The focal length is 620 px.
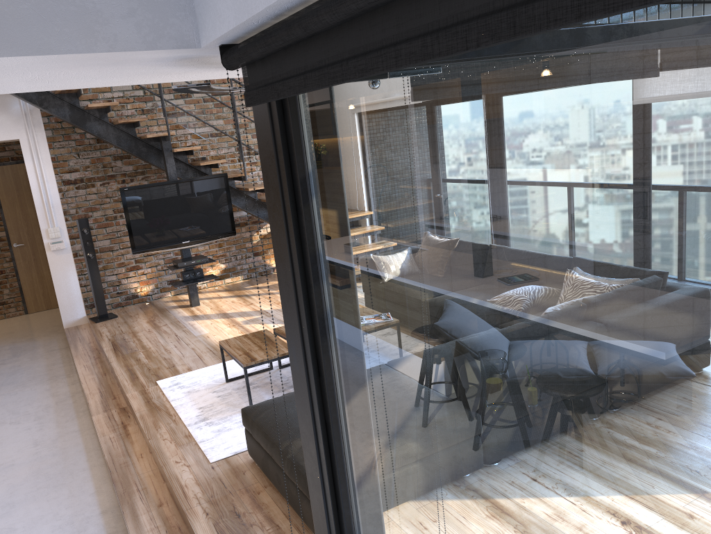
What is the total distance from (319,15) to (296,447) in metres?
2.55

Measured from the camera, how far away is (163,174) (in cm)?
774

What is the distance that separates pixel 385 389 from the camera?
47.2 inches

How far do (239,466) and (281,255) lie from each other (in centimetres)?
256

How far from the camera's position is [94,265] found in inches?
281

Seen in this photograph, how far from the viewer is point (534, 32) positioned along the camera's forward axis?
1.83 ft

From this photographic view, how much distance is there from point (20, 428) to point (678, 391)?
5.48 metres

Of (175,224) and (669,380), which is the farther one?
(175,224)

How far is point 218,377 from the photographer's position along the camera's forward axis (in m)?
5.06

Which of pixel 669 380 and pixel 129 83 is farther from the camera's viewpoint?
pixel 129 83

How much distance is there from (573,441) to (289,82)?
707 millimetres

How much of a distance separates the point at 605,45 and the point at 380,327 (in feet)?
2.19

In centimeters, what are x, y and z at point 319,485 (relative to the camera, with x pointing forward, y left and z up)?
(153, 9, -52)

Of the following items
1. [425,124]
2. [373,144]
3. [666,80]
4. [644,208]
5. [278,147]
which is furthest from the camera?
[278,147]

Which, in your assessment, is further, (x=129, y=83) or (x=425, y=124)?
(x=129, y=83)

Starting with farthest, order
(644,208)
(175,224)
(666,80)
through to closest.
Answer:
(175,224), (644,208), (666,80)

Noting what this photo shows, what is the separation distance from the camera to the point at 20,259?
341 inches

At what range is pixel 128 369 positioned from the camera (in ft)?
18.1

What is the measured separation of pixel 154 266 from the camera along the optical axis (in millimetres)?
7864

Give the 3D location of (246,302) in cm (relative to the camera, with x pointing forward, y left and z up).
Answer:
(732, 130, -30)

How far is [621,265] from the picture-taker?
2.14 feet

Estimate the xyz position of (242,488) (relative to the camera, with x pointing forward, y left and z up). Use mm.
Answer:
(3420, 627, -1176)

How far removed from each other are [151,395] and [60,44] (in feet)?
13.6
